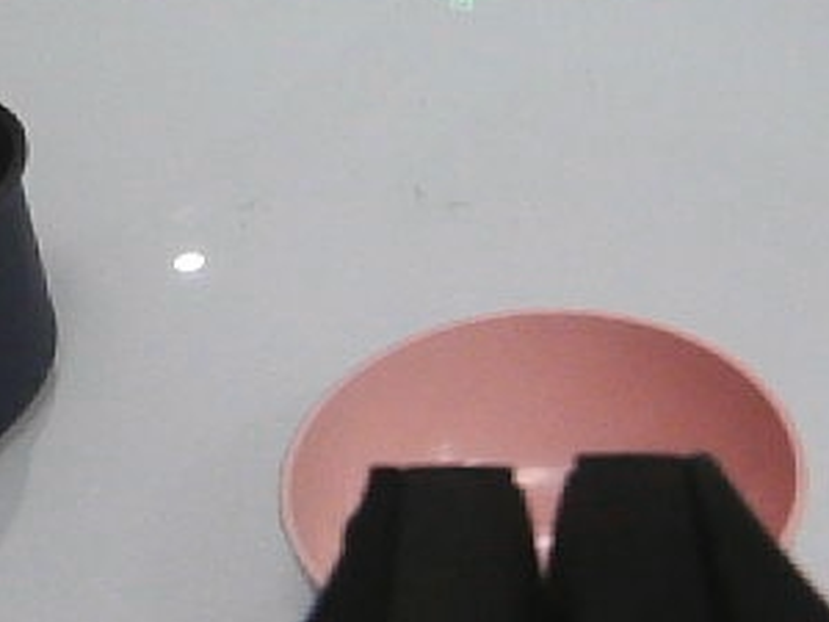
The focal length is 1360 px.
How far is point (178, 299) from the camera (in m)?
0.53
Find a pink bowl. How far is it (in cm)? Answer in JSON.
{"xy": [523, 391], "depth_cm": 41.1}
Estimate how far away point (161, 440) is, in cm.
45.3
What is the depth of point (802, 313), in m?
0.50
